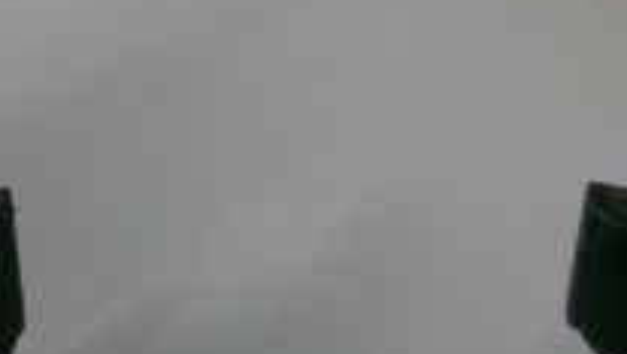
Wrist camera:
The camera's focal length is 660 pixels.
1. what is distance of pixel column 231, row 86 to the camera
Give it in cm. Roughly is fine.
The depth is 17 centimetres.
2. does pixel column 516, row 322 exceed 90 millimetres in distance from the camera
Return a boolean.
true
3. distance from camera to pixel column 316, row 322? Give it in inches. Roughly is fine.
Approximately 5 inches.
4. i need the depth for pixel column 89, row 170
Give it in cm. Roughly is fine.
15 centimetres from the camera.
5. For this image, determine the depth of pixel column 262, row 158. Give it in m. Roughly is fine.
The depth is 0.16 metres.
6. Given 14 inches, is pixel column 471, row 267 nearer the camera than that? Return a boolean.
true
